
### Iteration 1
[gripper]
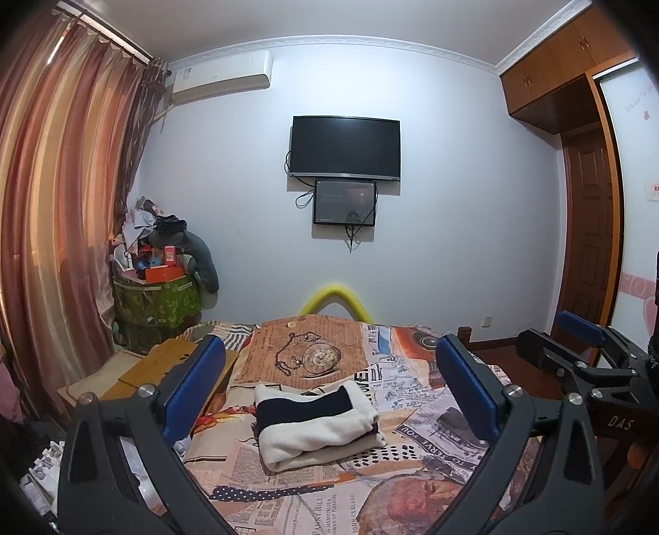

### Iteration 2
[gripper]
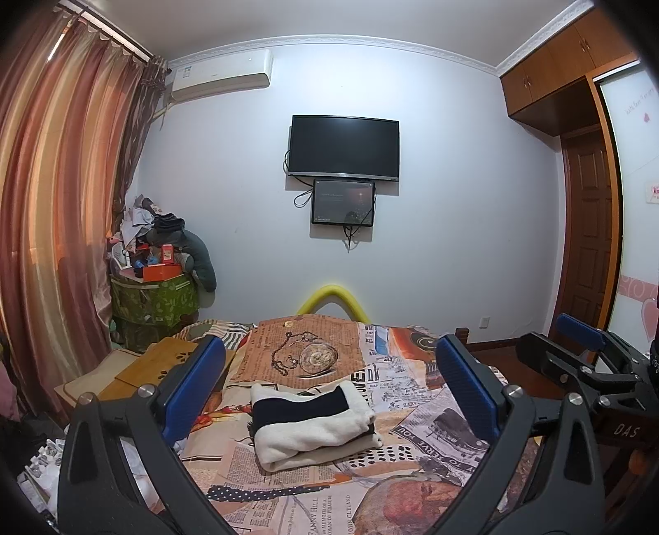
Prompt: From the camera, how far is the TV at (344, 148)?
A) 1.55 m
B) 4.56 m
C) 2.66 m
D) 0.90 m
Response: A

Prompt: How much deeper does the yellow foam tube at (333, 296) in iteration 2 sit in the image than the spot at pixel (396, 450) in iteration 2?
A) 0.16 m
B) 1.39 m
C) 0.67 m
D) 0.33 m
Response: B

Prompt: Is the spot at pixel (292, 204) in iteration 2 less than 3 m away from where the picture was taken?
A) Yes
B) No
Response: A

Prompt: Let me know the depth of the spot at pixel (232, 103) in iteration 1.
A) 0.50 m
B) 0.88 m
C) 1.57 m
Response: C

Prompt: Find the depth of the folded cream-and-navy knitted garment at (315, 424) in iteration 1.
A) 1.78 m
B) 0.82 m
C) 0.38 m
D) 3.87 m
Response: C

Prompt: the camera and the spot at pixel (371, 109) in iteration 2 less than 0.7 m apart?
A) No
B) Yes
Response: A

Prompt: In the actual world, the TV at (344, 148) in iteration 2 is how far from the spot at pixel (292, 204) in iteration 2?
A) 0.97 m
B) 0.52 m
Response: B

